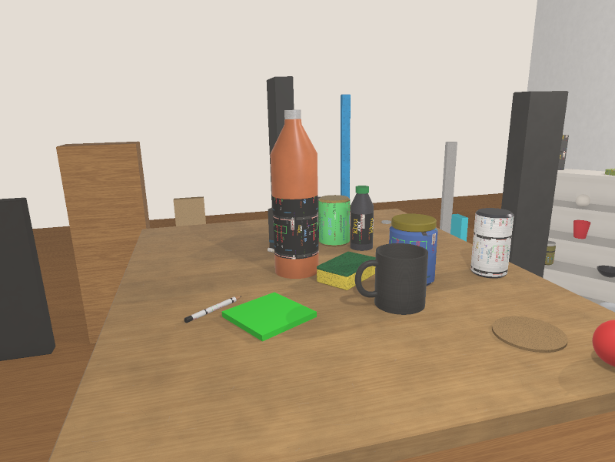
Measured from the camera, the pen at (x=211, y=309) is 27.4 inches away.
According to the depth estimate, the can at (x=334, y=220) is 39.3 inches from the camera.
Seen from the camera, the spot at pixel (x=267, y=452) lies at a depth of 16.3 inches.
